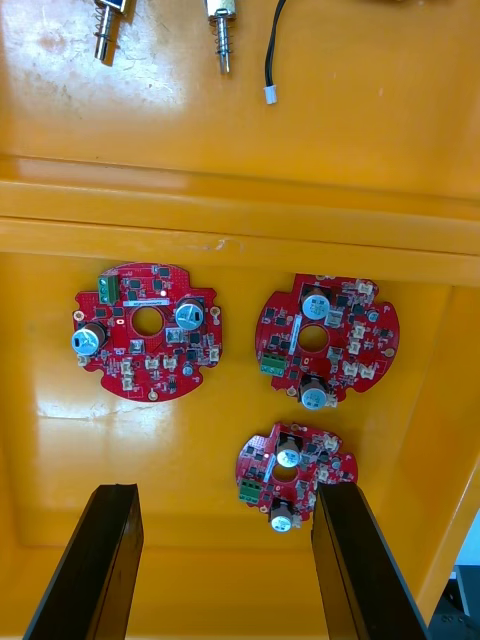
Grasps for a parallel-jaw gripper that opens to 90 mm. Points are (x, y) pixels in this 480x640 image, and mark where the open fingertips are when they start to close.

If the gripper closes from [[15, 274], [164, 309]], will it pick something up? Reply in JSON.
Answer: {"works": false, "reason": "slips"}

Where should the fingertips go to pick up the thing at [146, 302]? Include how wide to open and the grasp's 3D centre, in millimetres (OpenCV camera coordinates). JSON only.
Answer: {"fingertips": [[175, 402], [197, 284]], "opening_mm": 87, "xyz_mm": [-29, 24, 255]}

